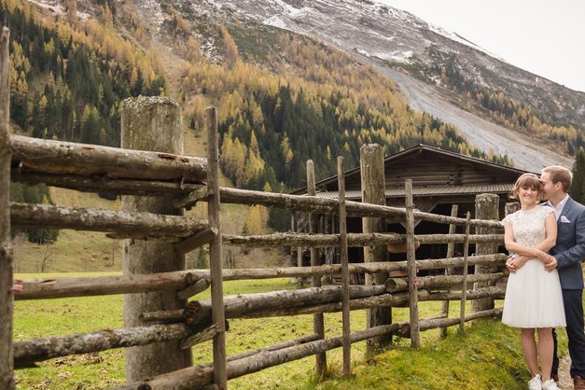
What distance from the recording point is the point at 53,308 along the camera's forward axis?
20.0m

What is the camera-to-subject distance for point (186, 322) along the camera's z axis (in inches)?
160

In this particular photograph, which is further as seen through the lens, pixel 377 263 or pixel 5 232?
pixel 377 263

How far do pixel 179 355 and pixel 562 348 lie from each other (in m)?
6.95

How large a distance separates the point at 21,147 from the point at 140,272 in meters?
1.51

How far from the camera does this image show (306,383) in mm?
5636

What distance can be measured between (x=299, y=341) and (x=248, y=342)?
265 inches

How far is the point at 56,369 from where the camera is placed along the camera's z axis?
32.1 ft

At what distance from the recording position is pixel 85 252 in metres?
74.8

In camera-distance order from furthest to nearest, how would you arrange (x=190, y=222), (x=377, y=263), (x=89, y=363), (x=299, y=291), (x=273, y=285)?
1. (x=273, y=285)
2. (x=89, y=363)
3. (x=377, y=263)
4. (x=299, y=291)
5. (x=190, y=222)

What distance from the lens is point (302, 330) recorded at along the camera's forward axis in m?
13.8

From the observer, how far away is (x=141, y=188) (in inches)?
148

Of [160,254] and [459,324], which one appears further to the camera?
[459,324]

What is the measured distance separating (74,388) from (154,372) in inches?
209

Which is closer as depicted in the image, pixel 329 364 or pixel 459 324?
pixel 329 364

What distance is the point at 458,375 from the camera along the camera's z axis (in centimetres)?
608

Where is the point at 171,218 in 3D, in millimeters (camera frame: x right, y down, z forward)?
(-899, 176, 3849)

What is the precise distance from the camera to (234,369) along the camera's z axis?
4.43 m

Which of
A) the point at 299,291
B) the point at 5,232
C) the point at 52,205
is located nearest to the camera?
the point at 5,232

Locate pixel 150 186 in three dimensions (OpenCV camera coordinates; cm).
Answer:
(-104, -7, 382)

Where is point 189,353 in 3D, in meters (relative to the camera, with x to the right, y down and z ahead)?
(-0.83, 1.28, 4.24)

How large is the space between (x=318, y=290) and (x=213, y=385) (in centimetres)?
188

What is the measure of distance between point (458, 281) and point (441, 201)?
1676 cm
